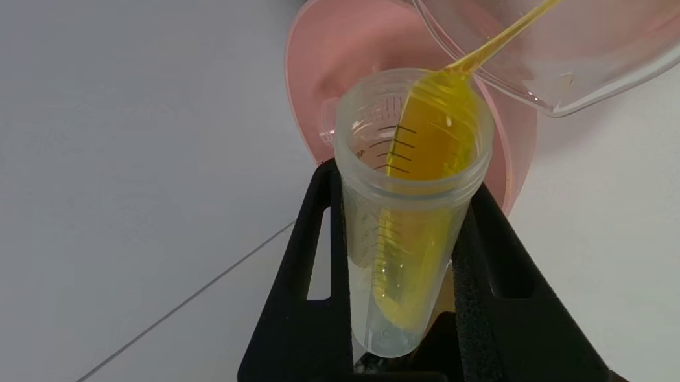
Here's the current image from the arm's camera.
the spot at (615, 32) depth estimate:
175 millimetres
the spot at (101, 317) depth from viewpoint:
318 millimetres
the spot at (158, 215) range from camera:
312 millimetres
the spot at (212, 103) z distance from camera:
299 millimetres
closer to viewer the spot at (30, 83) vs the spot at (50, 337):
The spot at (30, 83)
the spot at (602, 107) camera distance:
197 millimetres
